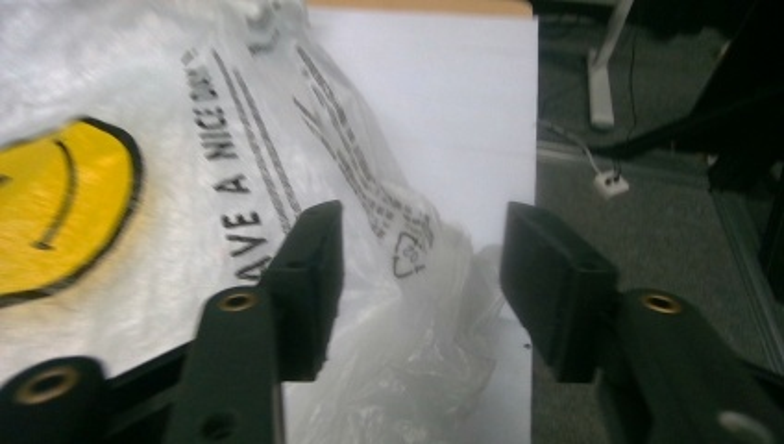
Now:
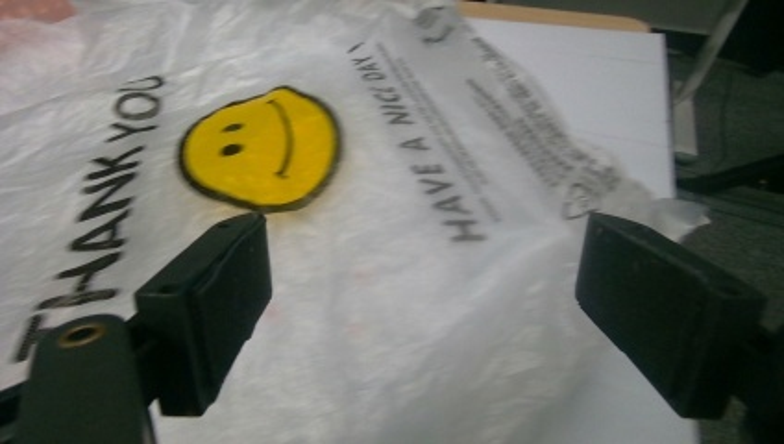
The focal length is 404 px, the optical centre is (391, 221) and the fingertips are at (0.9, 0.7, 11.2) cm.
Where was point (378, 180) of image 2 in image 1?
[175, 239]
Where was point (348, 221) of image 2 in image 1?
[125, 303]
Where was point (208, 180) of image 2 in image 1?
out of view
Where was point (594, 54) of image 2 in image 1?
[463, 49]
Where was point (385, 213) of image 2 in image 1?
[175, 289]
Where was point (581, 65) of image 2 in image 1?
[447, 64]
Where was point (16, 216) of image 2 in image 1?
out of view
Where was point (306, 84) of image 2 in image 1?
[113, 111]
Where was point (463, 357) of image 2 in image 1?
out of view
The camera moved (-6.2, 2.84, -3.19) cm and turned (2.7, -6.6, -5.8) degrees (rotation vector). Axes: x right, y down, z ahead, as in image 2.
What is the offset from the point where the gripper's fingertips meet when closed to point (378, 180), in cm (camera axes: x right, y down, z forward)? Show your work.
Match in image 1: (175, 239)
Lens distortion: small
Without the rotation = (175, 239) rotated by (-2.7, 6.6, 5.8) degrees = (230, 238)
Disparity in x = 230 - 378 = -148 px
Pixels from centre = 230 - 391 = -161 px
Depth = (focal length * move right - pixels from centre * move ahead) / disparity = (404 * (-6.2) - (-161) * (-3.19)) / (-148) = (-2504.8 - 513.59) / (-148) = -3018.39 / (-148) = 20.4 cm
Right of the camera = (x - centre x) * depth / focal length = (378 - 391) * 20.4 / 404 = -0.7 cm
Down from the camera = (y - centre y) * depth / focal length = (180 - 221) * 20.4 / 404 = -2.1 cm
From the fingertips = (right, down, depth) - fingertips = (-0.7, -2.1, 20.4) - (0.9, 0.7, 11.2) = (-1.6, -2.8, 9.2) cm
If I closed now, would that point be between the fingertips? no
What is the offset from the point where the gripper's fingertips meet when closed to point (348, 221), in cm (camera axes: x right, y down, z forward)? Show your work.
Match in image 1: (125, 303)
Lens distortion: small
Without the rotation = (125, 303) rotated by (-2.7, 6.6, 5.8) degrees = (178, 293)
Disparity in x = 178 - 348 = -170 px
Pixels from centre = 178 - 391 = -213 px
Depth = (focal length * move right - pixels from centre * move ahead) / disparity = (404 * (-6.2) - (-213) * (-3.19)) / (-170) = (-2504.8 - 679.47) / (-170) = -3184.27 / (-170) = 18.7 cm
Right of the camera = (x - centre x) * depth / focal length = (348 - 391) * 18.7 / 404 = -2.0 cm
Down from the camera = (y - centre y) * depth / focal length = (221 - 221) * 18.7 / 404 = 0.0 cm
From the fingertips = (right, down, depth) - fingertips = (-2.0, 0.0, 18.7) - (0.9, 0.7, 11.2) = (-2.9, -0.7, 7.5) cm
If I closed now, would that point be between the fingertips? no
